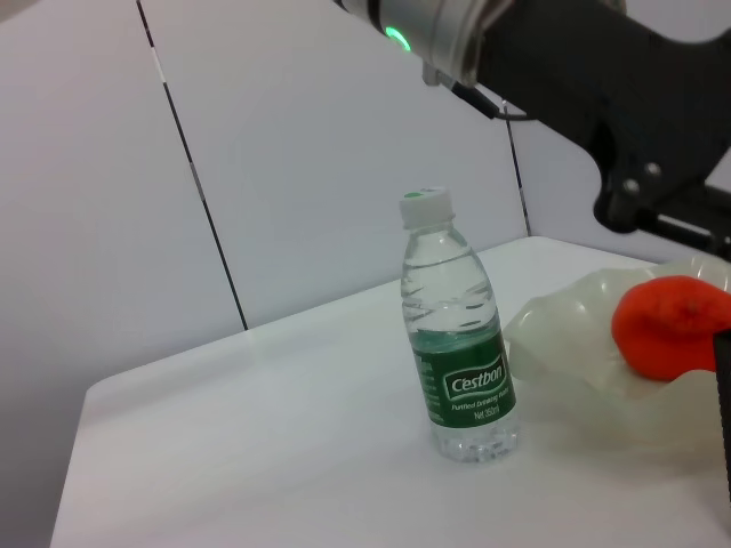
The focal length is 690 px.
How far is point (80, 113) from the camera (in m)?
0.776
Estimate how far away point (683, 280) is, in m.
0.495
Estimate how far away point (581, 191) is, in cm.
82.2
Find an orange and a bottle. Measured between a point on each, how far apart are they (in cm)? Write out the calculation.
Orange: pixel (674, 328), depth: about 46.5 cm
Bottle: pixel (457, 330), depth: about 42.7 cm
Difference across the image: about 14.9 cm
Depth difference = 46.5 - 42.7 = 3.8 cm
Straight-line distance = sqrt(difference across the image^2 + depth difference^2) = sqrt(14.9^2 + 3.8^2) = 15.4 cm
